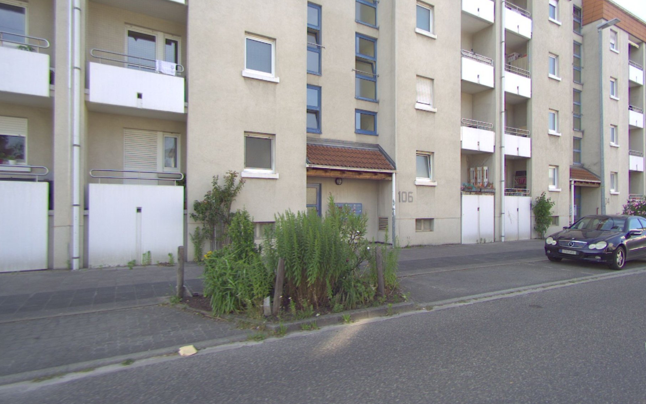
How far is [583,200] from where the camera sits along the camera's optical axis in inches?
829

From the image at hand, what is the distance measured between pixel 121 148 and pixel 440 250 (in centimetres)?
1024

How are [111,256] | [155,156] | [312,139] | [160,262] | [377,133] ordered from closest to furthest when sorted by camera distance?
[111,256] < [160,262] < [155,156] < [312,139] < [377,133]

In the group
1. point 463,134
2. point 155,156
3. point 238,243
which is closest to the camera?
point 238,243

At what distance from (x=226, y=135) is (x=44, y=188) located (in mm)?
4291

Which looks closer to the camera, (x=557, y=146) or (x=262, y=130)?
(x=262, y=130)

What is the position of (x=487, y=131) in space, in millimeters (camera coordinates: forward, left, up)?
(15522, -7215, 2960)

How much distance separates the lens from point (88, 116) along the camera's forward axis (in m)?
9.15

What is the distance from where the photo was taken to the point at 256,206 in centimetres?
1017

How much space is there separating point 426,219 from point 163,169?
957cm

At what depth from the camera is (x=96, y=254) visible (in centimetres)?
819

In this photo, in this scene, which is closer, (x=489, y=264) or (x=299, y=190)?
(x=489, y=264)

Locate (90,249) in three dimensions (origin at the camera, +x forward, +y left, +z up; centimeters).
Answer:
(812, 538, -105)

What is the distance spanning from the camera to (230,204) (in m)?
9.80

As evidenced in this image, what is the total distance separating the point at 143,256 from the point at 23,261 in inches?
90.5

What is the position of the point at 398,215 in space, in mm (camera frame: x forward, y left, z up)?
(12907, -2766, -471)

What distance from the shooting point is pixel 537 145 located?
17479 millimetres

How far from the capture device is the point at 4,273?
736 cm

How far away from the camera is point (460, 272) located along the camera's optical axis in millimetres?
8289

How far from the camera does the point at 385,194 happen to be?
13172 millimetres

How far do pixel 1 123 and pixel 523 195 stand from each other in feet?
63.4

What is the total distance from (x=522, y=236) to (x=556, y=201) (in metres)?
3.74

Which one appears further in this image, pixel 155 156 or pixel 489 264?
pixel 155 156
